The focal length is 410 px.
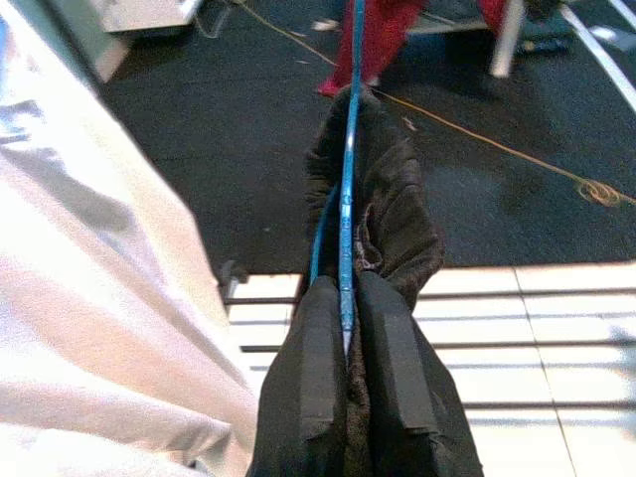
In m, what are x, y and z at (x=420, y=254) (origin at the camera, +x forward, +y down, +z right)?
(0.128, 0.005, 0.032)

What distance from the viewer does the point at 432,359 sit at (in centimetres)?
7.1

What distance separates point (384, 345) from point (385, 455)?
0.70 inches

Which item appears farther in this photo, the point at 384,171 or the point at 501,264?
the point at 501,264

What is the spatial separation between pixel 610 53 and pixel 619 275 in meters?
0.91

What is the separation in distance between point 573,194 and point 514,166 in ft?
0.54

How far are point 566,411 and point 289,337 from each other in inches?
36.06

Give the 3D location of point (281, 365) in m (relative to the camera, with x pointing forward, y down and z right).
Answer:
(0.072, 0.023, -0.007)

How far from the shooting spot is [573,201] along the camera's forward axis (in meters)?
1.03

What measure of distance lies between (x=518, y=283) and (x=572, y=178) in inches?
14.70

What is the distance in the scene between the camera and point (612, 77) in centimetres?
130.0

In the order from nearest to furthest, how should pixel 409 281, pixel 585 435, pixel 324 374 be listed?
pixel 324 374
pixel 409 281
pixel 585 435

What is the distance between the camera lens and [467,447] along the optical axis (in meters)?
0.06

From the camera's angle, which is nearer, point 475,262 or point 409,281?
point 409,281

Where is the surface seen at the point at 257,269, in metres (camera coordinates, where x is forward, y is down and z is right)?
(1.004, 0.078, -0.158)

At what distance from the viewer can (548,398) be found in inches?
31.37

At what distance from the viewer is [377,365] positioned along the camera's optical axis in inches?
2.78

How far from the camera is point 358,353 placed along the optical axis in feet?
0.26

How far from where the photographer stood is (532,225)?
1.00m

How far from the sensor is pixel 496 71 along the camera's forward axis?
1.35 m

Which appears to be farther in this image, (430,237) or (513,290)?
(513,290)

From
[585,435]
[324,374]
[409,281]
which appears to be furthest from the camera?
[585,435]

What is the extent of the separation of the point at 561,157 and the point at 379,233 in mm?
1194
